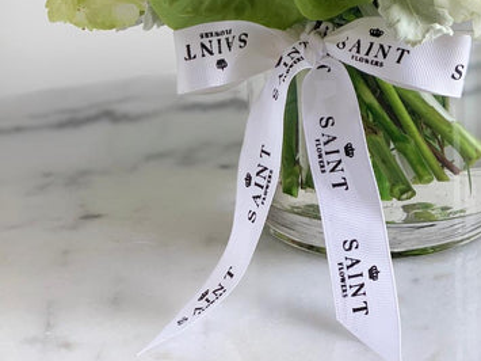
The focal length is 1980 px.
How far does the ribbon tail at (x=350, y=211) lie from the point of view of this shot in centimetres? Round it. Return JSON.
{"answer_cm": 95}
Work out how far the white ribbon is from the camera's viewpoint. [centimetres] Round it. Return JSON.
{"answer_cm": 96}
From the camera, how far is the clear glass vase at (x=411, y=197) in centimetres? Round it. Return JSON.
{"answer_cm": 99}
